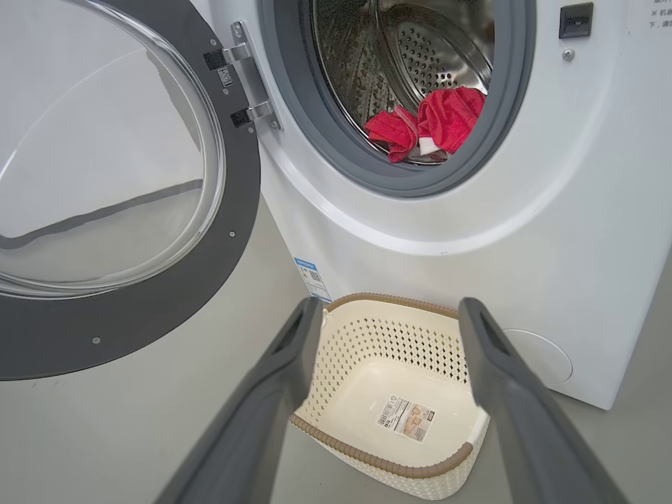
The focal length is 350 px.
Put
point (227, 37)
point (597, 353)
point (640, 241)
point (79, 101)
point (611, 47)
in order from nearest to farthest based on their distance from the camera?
1. point (611, 47)
2. point (640, 241)
3. point (597, 353)
4. point (79, 101)
5. point (227, 37)

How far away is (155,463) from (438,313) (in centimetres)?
55.3

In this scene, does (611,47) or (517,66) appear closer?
(611,47)

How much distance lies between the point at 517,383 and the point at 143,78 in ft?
1.741

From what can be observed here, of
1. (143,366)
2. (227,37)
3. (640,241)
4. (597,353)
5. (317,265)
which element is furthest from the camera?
(143,366)

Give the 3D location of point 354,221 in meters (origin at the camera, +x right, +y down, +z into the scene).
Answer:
(0.030, -0.048, 0.563)

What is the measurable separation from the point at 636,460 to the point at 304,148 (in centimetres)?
63.5

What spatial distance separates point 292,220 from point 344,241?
0.400 feet

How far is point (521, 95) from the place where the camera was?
0.303 m

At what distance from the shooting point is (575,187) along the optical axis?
29.0cm

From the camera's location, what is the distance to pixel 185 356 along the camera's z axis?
2.693 ft

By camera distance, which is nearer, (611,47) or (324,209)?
(611,47)

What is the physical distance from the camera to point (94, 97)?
1.453ft

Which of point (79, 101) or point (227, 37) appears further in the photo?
point (227, 37)

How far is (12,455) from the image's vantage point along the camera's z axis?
71.0 cm

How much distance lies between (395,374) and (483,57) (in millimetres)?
608

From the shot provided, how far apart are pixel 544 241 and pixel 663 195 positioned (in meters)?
0.109

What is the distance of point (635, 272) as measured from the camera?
0.290 m

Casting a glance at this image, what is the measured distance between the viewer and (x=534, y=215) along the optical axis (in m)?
0.330

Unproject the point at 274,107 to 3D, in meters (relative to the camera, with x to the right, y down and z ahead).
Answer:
(-0.089, -0.213, 0.540)

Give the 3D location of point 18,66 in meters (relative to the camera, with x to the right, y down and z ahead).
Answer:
(-0.328, -0.191, 0.392)

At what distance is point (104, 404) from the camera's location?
766 millimetres

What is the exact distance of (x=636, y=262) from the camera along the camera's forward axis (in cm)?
28.5
